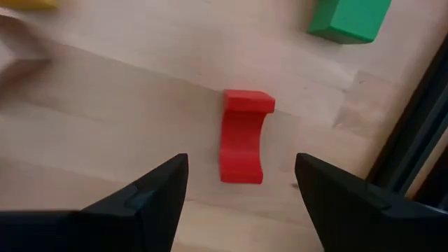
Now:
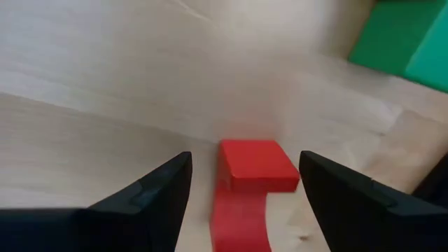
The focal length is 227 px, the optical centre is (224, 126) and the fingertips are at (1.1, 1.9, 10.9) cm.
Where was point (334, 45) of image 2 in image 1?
[297, 23]
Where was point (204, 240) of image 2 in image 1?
[213, 172]
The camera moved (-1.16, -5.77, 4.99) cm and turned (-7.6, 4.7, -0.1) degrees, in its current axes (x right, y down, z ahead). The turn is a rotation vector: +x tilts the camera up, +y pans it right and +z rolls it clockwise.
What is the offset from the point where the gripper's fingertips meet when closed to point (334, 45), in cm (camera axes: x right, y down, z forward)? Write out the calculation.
Match in image 1: (297, 23)
Lens distortion: small
Without the rotation = (297, 23) rotated by (7.6, -4.7, 0.1) degrees = (282, -13)
Parallax in y = -13 − 45 = -58 px
Pixels from centre = -13 − 126 = -139 px
Depth = (focal length × move down − pixels from centre × move ahead) / parallax = (227 × (-5.77) − (-139) × 4.99) / (-58) = (-1309.79 − (-693.61)) / (-58) = -616.18 / (-58) = 10.6 cm
Right of the camera = (x − centre x) × depth / focal length = (334 − 224) × 10.6 / 227 = 5.1 cm
Down from the camera = (y − centre y) × depth / focal length = (45 − 126) × 10.6 / 227 = -3.8 cm
Offset = (right, down, depth) − fingertips = (5.1, -3.8, 10.6) − (1.1, 1.9, 10.9) = (4.0, -5.7, -0.3) cm
Between the fingers? no
